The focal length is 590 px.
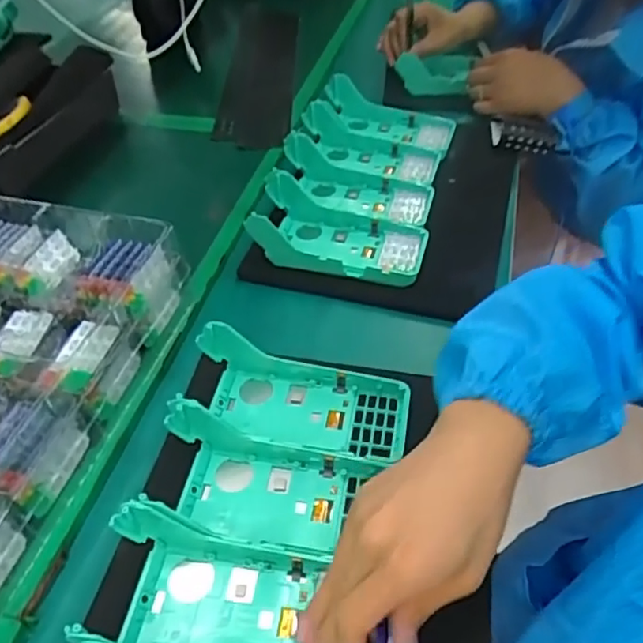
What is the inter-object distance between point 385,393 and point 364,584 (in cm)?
19.0

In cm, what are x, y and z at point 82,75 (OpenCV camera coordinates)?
(-30.5, -31.4, 74.8)

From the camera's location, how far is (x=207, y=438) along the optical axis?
17.17 inches

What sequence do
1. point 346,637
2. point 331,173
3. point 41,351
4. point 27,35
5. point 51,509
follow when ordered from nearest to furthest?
point 346,637 → point 51,509 → point 41,351 → point 331,173 → point 27,35

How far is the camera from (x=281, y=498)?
41.5 cm

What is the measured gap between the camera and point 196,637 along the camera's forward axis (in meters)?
0.36

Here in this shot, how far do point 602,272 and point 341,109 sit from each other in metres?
0.46

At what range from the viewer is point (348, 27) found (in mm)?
978

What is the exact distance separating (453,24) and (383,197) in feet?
1.08

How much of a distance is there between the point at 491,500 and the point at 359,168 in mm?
461

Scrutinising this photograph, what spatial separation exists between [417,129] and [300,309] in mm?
315

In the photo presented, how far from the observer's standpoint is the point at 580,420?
14.00 inches

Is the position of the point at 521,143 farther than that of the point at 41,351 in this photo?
Yes

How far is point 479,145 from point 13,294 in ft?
1.77

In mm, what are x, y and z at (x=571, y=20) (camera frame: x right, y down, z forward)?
(333, -401, 780)

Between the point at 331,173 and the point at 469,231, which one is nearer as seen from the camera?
the point at 469,231

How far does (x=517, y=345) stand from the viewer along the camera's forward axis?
1.190 ft

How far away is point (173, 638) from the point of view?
0.35 m

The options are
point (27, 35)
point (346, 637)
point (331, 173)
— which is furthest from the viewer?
point (27, 35)

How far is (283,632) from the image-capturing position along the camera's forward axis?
357mm

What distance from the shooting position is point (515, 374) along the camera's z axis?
1.147 feet

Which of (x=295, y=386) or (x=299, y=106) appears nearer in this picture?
(x=295, y=386)

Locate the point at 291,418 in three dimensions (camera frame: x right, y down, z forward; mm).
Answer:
(-23, 76, 462)
